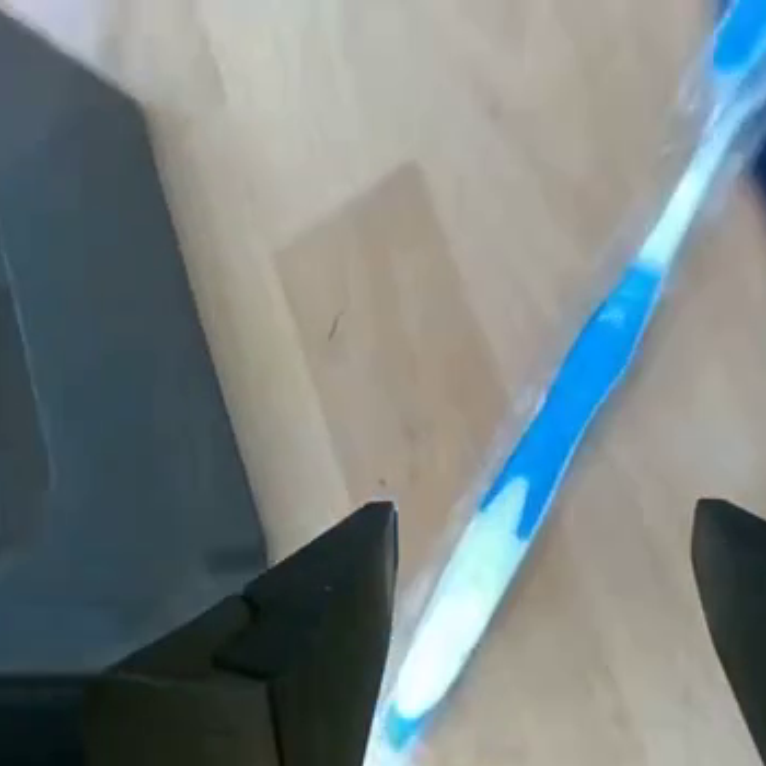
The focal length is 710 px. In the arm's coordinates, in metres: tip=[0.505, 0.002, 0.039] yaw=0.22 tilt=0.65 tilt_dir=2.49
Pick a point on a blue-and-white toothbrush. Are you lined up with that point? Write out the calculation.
Blue-and-white toothbrush: at (576, 419)
Where the gripper would land if lowered vertically: (605, 518)
Error right in the image ≈ -0.005 m
Error up in the image ≈ 0.021 m
Image right, in the arm's axes = (cos(yaw), sin(yaw)) = (cos(0.22), sin(0.22)) = (0.976, 0.218)
Image up, in the arm's axes = (-sin(yaw), cos(yaw)) = (-0.218, 0.976)
Move = error right * image right + error up * image up = -0.005 * (0.976, 0.218) + 0.021 * (-0.218, 0.976) = (-0.009, 0.019) m
Target = tip + move = (0.505, 0.002) + (-0.009, 0.019) = (0.496, 0.021) m
Distance to move = sqrt((-0.009)^2 + 0.019^2) = 0.021 m
Lined up (within 0.02 m)? 0.021 >= 0.02, so no
